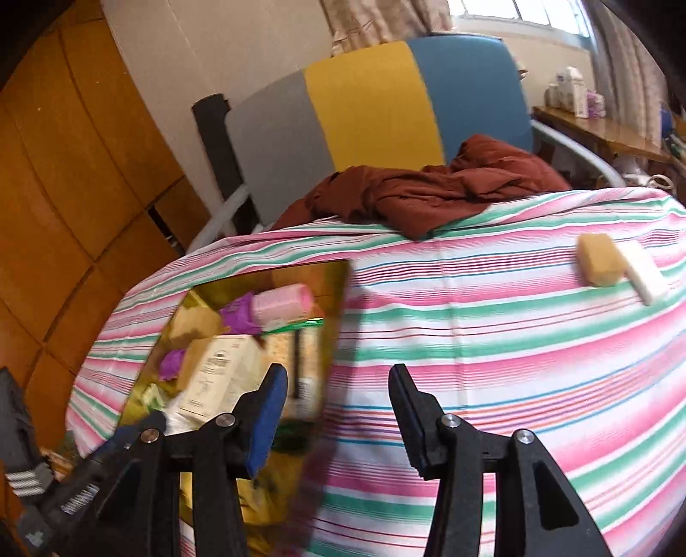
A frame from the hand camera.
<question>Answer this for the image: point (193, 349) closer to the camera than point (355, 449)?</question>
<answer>no</answer>
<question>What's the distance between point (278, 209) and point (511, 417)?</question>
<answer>102.1 centimeters</answer>
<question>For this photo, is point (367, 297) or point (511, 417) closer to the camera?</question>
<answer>point (511, 417)</answer>
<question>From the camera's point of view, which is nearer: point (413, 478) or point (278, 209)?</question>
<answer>point (413, 478)</answer>
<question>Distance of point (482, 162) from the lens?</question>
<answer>47.8 centimeters</answer>
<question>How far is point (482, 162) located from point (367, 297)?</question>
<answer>47.3 centimeters</answer>
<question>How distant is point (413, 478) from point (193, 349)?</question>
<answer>27.7 centimeters</answer>
